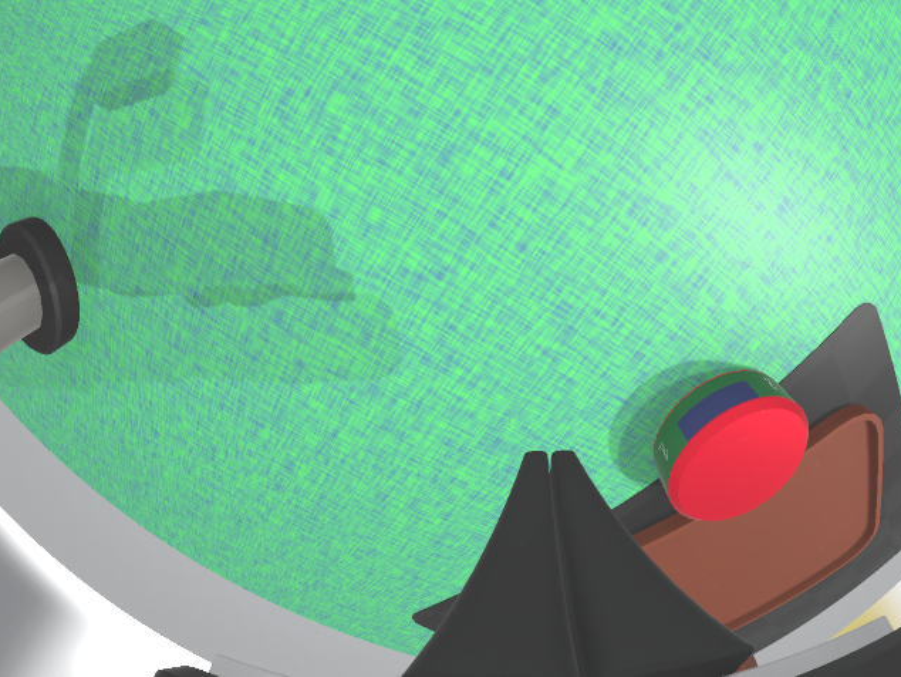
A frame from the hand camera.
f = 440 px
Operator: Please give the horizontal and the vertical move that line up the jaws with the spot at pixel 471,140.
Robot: About 2.5 centimetres left and 8.0 centimetres up.
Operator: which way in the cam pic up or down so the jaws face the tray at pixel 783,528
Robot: Down, in the camera frame.
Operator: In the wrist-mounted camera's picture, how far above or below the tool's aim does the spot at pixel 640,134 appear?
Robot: 8.4 centimetres up relative to the gripper axis.
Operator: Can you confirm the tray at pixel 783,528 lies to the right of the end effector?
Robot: Yep.
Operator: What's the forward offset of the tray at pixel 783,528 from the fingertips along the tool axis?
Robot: 9.8 centimetres forward.
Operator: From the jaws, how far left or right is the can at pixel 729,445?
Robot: Close to 9.5 centimetres right.
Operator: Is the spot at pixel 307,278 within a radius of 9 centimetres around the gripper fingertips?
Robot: Nope.
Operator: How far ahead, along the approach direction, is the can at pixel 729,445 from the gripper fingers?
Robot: Roughly 6.2 centimetres ahead of the tips.
